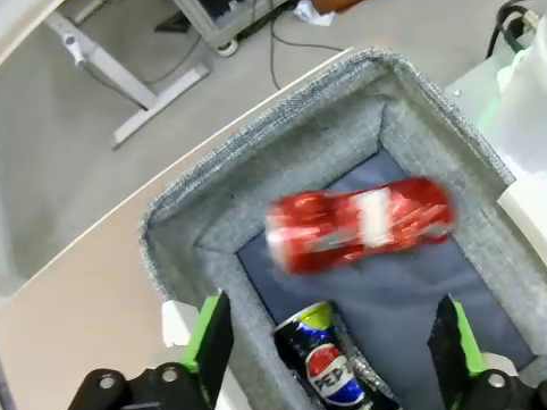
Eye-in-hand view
How broad is the red can near (362, 225)?
Answer: About 4.6 cm
In terms of distance to the camera, which is greater: the blue can near (335, 373) or the basket near (279, 151)?
Answer: The basket
